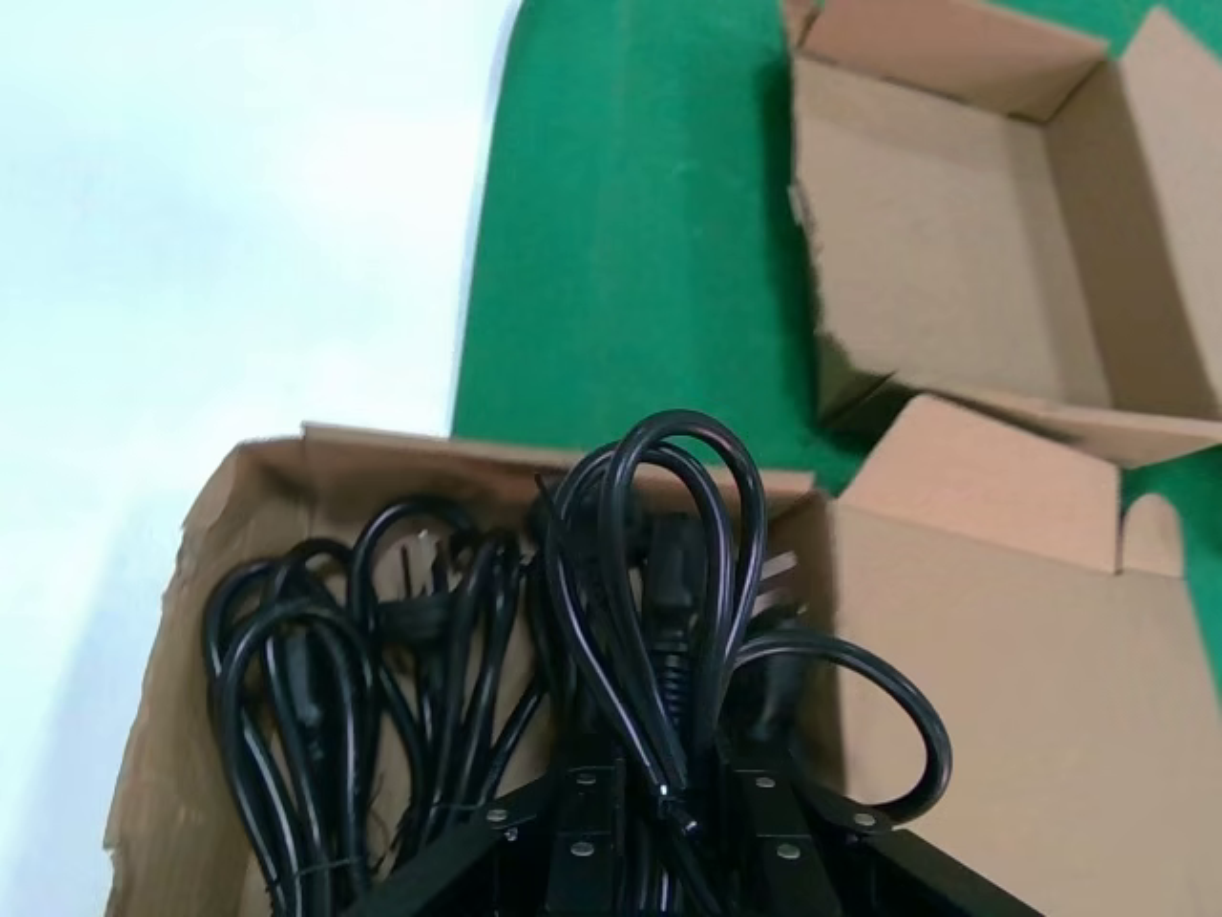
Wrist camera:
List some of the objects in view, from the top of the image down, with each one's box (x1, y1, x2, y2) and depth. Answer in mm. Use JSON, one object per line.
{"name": "brown cardboard box", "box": [785, 0, 1222, 464], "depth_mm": 434}
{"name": "brown cardboard box", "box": [105, 397, 1222, 917], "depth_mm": 307}

